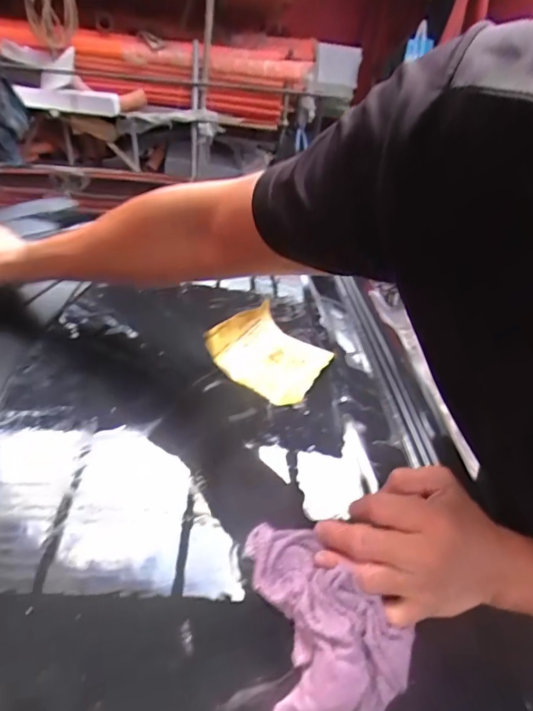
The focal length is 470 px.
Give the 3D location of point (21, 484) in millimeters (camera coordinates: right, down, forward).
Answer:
(-429, 226, 831)

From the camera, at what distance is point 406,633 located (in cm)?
31.7

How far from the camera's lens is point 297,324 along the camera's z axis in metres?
0.630

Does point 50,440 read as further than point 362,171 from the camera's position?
Yes

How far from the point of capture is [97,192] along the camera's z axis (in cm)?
151.8

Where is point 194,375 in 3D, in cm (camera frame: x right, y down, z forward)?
(-7.8, 2.2, 51.1)

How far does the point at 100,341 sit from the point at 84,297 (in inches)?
3.55

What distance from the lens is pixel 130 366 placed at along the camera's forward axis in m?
0.509

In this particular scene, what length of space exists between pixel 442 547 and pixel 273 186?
284 mm

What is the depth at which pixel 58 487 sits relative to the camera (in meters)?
0.867

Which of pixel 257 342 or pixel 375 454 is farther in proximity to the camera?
pixel 257 342

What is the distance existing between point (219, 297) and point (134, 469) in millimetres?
460

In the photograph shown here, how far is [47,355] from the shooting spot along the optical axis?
0.508 metres

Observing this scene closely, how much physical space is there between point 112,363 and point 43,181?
107.6 cm

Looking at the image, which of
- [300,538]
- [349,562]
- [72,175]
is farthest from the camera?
[72,175]

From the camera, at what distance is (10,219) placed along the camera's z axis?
2.682 ft

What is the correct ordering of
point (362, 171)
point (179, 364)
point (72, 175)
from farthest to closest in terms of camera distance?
1. point (72, 175)
2. point (179, 364)
3. point (362, 171)

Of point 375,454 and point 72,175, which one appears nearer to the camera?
point 375,454

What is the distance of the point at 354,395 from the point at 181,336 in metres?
0.212

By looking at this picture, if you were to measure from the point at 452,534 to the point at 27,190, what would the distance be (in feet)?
4.791

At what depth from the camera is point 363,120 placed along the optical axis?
11.20 inches

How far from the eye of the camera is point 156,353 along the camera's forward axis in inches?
21.03

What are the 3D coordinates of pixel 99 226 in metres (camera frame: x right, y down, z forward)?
(-0.159, -0.124, 0.453)
